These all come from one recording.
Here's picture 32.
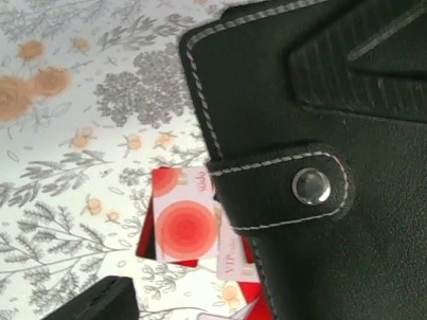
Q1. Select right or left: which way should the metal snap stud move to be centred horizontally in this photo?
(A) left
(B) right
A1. A

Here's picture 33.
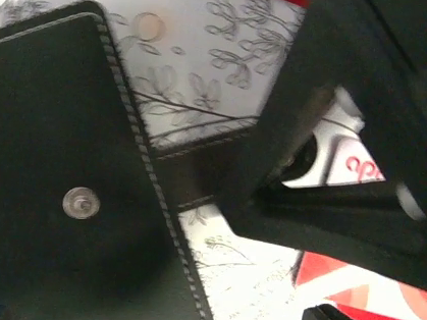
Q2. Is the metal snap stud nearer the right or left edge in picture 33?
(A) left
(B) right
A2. A

